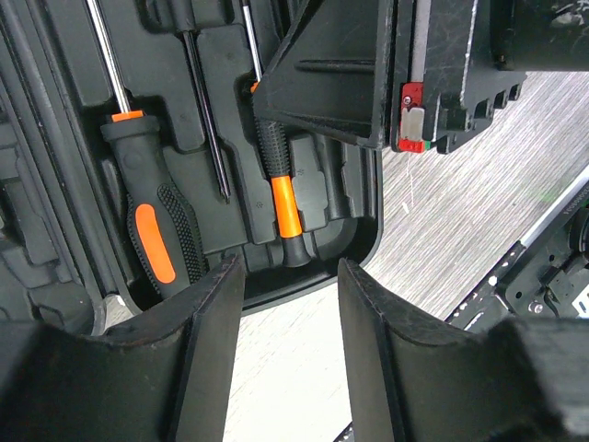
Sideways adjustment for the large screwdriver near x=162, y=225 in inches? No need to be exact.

Left by 2 in.

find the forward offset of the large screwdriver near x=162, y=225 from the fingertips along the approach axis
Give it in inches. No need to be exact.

About 1 in.

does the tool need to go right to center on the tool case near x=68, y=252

No.

